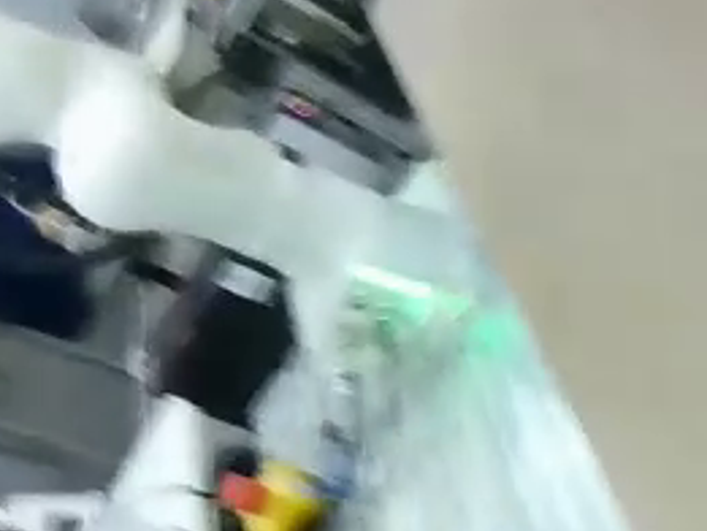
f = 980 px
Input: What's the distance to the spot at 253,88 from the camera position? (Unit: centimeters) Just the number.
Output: 255.2
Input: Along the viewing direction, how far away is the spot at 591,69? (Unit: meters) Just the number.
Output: 0.663
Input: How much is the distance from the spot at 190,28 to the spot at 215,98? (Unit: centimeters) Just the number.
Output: 20.4
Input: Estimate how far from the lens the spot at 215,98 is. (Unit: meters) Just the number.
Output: 2.617
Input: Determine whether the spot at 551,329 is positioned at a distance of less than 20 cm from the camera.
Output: No
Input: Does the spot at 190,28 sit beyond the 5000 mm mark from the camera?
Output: No
